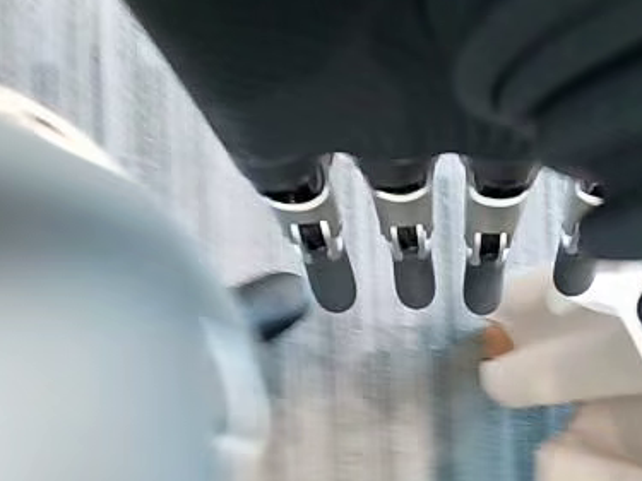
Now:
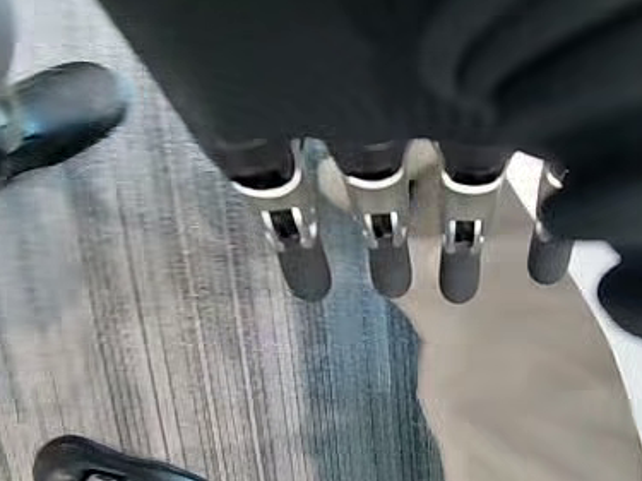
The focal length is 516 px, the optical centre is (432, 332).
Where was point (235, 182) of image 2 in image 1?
on the gripper
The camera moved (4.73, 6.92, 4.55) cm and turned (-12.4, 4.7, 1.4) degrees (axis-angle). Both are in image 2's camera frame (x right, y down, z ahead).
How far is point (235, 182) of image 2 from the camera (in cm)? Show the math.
Match in image 1: it moves with the camera, so can't triangulate
Depth ~ 11.0 cm
